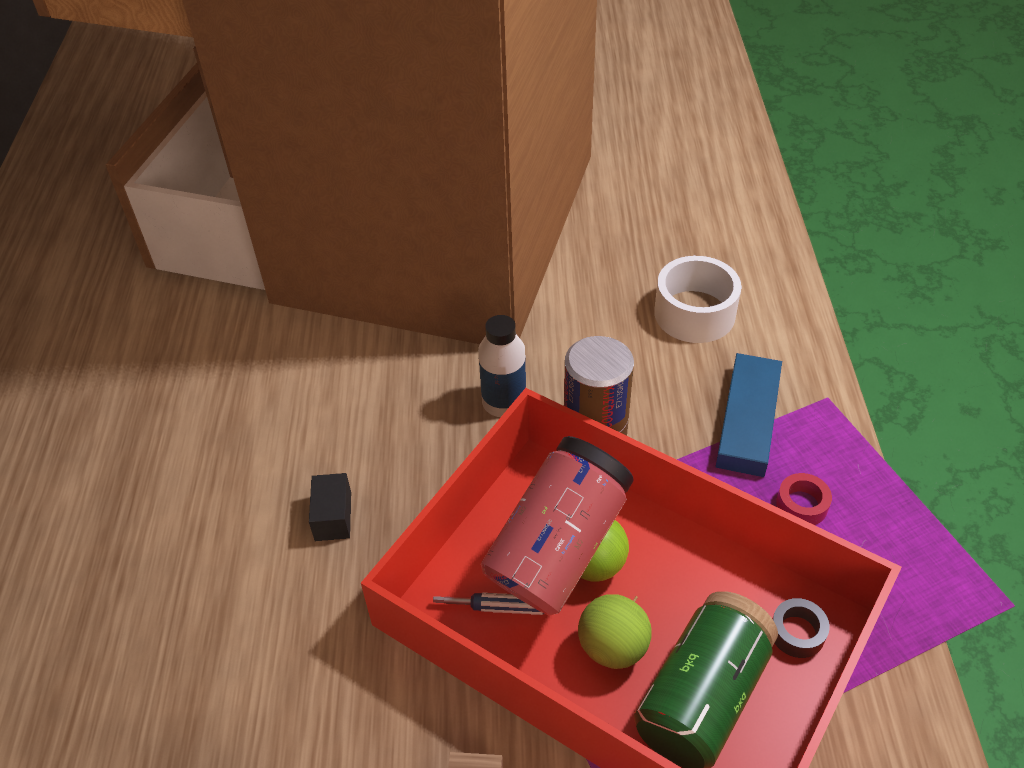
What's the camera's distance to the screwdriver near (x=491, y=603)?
About 915 millimetres.
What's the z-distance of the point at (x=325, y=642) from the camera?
It's 915 millimetres away.
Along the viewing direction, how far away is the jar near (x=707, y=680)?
It's about 802 millimetres away.
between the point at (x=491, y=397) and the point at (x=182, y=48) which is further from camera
I'd go with the point at (x=182, y=48).
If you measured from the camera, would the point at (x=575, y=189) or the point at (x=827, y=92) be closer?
The nearer one is the point at (x=575, y=189).
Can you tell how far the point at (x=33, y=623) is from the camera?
I'd estimate 936 millimetres.
